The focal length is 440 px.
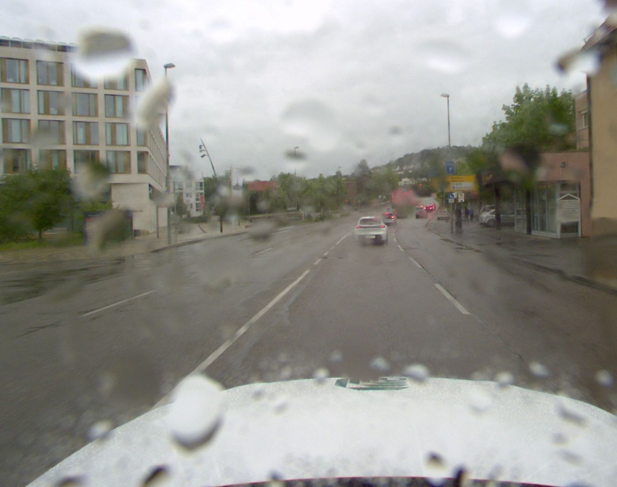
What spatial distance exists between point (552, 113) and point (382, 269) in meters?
27.3

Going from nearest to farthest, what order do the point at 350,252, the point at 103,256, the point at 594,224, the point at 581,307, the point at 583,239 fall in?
the point at 581,307
the point at 594,224
the point at 350,252
the point at 583,239
the point at 103,256

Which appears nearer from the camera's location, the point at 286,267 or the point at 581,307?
the point at 581,307

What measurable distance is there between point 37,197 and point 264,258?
898 inches

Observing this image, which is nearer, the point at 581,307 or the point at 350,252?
the point at 581,307

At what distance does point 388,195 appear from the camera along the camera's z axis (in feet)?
104

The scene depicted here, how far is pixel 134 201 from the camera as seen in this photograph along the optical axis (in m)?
54.7

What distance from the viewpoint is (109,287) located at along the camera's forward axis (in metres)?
11.6

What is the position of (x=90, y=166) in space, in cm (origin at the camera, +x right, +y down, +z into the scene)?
(-2460, -891, 5366)

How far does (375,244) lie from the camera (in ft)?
70.4

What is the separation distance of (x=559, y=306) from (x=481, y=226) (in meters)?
25.1

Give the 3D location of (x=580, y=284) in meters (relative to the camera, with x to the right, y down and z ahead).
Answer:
(5.84, 0.88, 8.70)

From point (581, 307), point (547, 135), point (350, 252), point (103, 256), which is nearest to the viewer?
point (581, 307)

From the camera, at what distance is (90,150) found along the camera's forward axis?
53.3 meters

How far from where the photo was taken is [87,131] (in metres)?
53.1

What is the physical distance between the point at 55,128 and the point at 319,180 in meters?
33.1

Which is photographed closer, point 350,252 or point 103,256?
point 350,252

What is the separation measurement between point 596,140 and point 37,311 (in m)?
16.7

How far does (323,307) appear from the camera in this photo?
727 cm

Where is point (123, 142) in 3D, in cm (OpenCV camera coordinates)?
(-2128, -1203, 5428)

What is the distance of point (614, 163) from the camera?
13104mm

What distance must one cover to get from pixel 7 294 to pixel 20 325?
4641 mm

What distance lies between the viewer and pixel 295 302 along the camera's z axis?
25.9ft
